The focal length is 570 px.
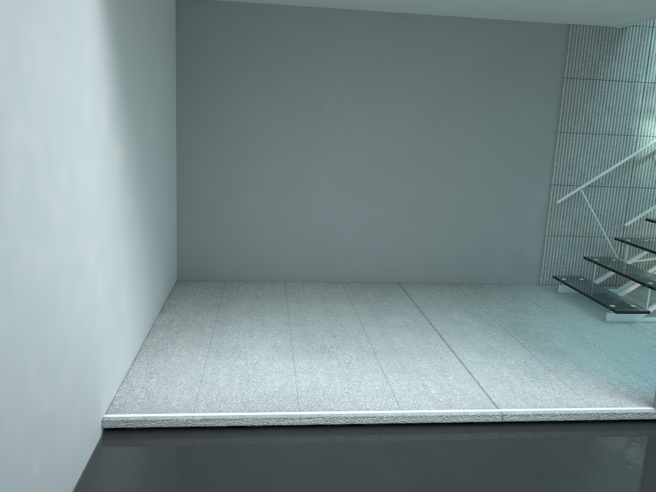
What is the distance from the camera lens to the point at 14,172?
4.73 ft

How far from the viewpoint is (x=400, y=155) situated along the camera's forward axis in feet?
14.0

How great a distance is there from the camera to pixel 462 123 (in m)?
4.26

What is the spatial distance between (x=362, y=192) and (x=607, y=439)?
7.80 feet

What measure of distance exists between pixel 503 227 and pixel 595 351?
141cm

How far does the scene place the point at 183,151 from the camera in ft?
13.4

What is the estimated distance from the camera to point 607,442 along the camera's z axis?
7.89 feet

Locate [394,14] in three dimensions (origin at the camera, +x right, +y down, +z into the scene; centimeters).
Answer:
(48, -151, 406)

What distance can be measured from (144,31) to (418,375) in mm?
2238

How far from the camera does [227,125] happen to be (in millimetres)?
4078

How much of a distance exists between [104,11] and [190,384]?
1638mm

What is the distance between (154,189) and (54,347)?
167cm

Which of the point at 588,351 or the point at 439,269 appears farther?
the point at 439,269

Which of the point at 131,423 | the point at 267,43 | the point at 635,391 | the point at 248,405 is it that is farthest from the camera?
the point at 267,43

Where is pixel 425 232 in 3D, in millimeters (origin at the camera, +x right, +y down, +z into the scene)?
(750, 46, 4389)

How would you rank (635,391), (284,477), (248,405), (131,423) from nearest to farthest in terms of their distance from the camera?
(284,477) < (131,423) < (248,405) < (635,391)

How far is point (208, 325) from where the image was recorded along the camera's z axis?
11.0 feet

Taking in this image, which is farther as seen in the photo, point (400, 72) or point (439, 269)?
point (439, 269)

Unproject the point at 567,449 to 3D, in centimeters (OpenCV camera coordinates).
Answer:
(99, 92, 234)

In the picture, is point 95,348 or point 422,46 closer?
point 95,348

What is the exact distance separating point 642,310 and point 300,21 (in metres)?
3.00

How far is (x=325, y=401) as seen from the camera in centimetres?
252

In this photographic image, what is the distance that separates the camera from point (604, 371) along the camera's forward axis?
2973 millimetres
